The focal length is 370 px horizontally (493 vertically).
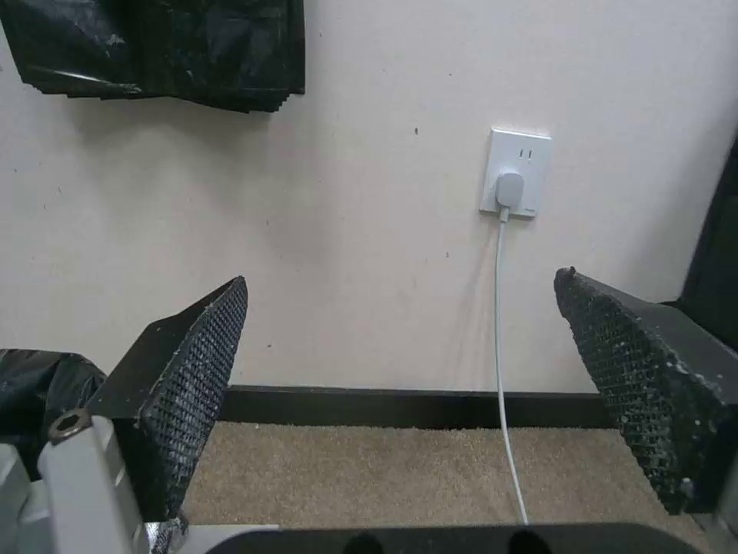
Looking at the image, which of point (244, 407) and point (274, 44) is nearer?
point (274, 44)

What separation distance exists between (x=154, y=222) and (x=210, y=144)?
0.124 metres

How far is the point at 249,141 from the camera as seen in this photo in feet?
1.659

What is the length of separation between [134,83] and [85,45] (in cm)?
4.9

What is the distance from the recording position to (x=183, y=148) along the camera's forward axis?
0.502m

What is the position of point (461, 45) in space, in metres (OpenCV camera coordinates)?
(0.118, -0.221, 0.471)

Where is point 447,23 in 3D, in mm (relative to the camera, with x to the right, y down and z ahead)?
(98, -238, 463)

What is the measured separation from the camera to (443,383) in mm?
642

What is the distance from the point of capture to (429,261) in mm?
571

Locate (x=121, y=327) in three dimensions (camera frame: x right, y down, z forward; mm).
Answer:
(-385, 59, 576)

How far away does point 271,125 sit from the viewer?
1.639ft

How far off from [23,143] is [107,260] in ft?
0.475

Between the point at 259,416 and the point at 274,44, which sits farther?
the point at 259,416

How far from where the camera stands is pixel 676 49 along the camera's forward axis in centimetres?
48.5

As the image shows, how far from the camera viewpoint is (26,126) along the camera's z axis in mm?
480

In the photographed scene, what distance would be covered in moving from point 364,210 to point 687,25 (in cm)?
45.9

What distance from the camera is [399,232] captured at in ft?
1.824

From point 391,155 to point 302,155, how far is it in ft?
0.405

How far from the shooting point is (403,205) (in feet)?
1.777

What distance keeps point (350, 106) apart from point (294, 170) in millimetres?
101
